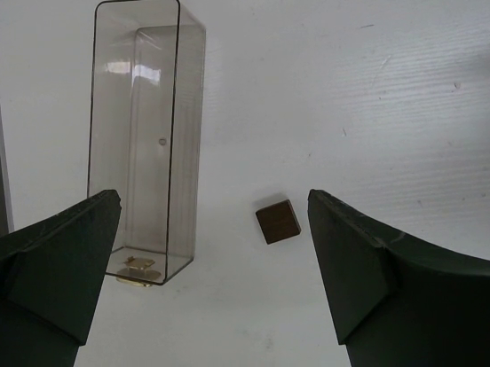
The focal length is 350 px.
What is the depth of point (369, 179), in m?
0.28
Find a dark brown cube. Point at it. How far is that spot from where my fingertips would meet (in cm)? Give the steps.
Where the fingertips would meet: at (210, 197), depth ≈ 14.9 cm
Dark brown cube: at (276, 218), depth ≈ 29.5 cm
Ahead = object depth - fingertip depth = 29.5 - 14.9 = 14.6 cm
Right of the fingertips ≈ 5.0 cm
Down from the fingertips ≈ 3.4 cm
Total distance = √(ahead² + right² + down²) = √(14.6² + 5.0² + 3.4²) = 15.8 cm
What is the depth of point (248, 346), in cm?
31.6
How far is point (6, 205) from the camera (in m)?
0.41
